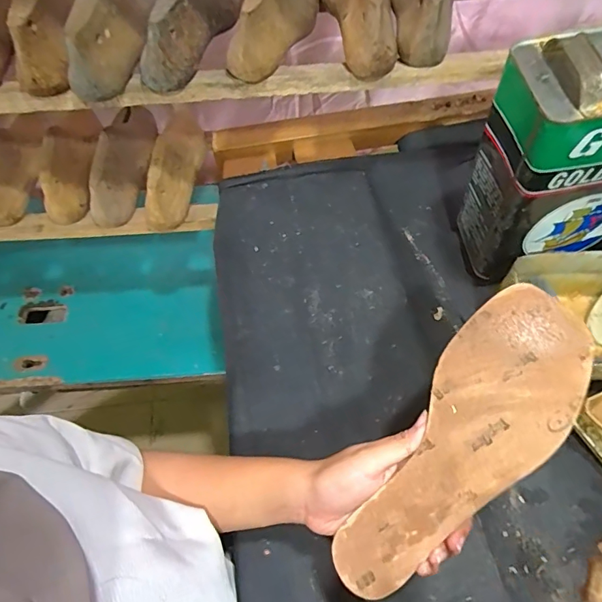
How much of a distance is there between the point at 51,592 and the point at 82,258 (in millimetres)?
834

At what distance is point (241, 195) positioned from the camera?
0.634m

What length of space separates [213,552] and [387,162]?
0.529 m

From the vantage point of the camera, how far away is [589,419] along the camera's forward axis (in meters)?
0.427

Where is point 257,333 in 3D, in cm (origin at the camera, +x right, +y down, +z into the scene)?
(-5.0, 3.7, 52.8)

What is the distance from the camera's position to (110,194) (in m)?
0.606

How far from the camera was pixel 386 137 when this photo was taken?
691 millimetres

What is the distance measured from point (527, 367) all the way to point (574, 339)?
0.035 m

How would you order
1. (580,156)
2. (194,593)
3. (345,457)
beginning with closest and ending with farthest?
(194,593) < (345,457) < (580,156)

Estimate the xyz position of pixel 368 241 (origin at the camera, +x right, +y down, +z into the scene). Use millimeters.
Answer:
(88, -77, 593)

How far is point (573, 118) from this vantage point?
350mm

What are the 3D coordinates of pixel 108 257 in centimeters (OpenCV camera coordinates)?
(-38.8, -8.8, 92.3)

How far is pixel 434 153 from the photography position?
2.119 feet

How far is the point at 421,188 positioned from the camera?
645 millimetres

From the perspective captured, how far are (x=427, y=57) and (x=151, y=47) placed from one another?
0.271 metres

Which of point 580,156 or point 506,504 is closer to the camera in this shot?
point 580,156

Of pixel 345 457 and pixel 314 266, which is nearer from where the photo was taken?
pixel 345 457

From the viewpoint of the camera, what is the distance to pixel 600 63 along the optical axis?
346mm

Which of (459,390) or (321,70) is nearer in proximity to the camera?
(459,390)

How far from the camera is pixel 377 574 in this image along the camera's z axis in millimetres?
312

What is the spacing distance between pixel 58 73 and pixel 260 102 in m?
0.616

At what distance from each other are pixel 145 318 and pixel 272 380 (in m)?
0.437

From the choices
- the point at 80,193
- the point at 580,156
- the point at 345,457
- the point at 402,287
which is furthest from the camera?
the point at 80,193
